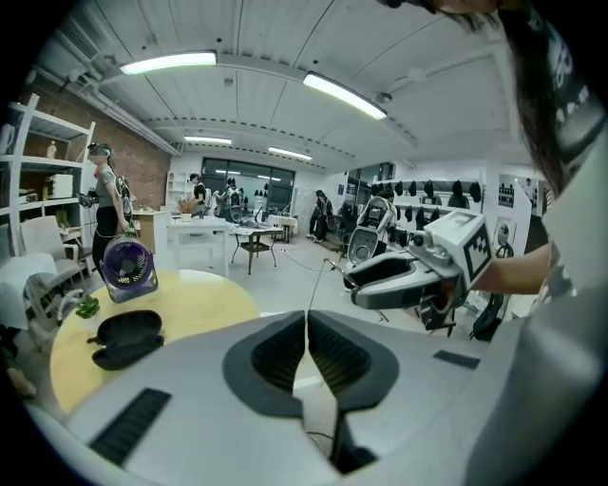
I want to know how far the surface at 322,149 is from the surface at 289,306. In meters, please. Round it.
3.8 m

Now determine: the surface at 295,223 or the surface at 289,306, which is farther from the camera?
the surface at 295,223

is the surface at 303,115 closer than 1.5 m to the camera
True or false?
false

Does the camera see the surface at 337,289 at a greater distance than the surface at 381,141? True or false?
false

is the surface at 338,260 closer than 6.4 m to the camera
True or false?
true

I'd like the distance from the camera to the surface at 322,149. In meters, please. Round it.
3.4 m

